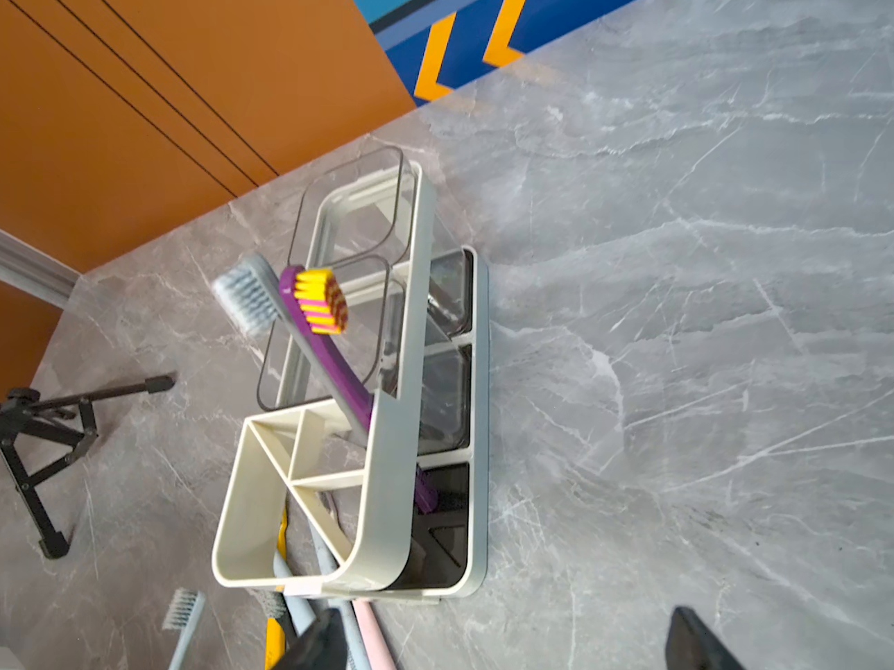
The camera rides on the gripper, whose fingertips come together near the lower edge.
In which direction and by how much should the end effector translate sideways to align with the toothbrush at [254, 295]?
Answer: Left by 3 inches
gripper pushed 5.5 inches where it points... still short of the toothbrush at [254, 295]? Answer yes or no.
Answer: No
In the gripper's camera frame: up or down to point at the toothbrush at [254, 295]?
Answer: Up
